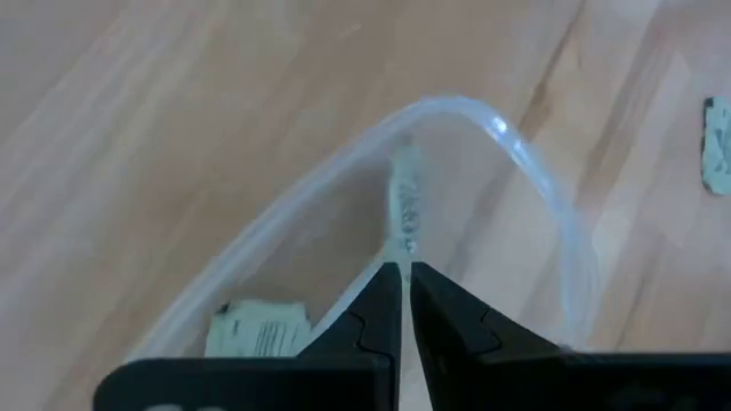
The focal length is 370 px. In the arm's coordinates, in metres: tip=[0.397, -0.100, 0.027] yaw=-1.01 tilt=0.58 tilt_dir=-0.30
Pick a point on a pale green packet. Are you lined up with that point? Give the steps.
Pale green packet: pixel (402, 206)
Spot straight below the gripper: (359, 262)
Error right in the image ≈ 0.013 m
Error up in the image ≈ 0.020 m
Image right, in the arm's axes = (cos(yaw), sin(yaw)) = (cos(-1.01), sin(-1.01)) = (0.532, -0.847)
Image up, in the arm's axes = (-sin(yaw), cos(yaw)) = (0.847, 0.532)
Move = error right × image right + error up × image up = 0.013 × (0.532, -0.847) + 0.020 × (0.847, 0.532) = (0.024, 0.000) m
New position = tip + move = (0.397, -0.100) + (0.024, 0.000) = (0.421, -0.100) m
Distance to move = √(0.024² + 0.000²) = 0.024 m
Lined up (within 0.02 m)? 0.024 ≥ 0.02, so no
